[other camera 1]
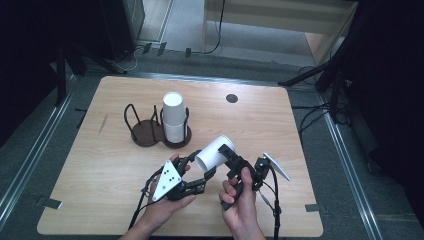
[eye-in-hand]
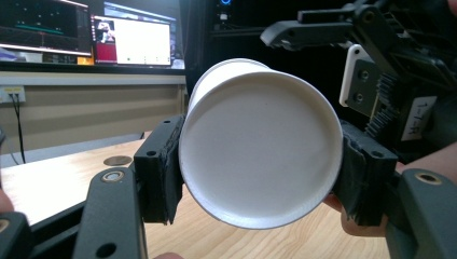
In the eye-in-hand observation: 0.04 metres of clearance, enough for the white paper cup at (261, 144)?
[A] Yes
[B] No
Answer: B
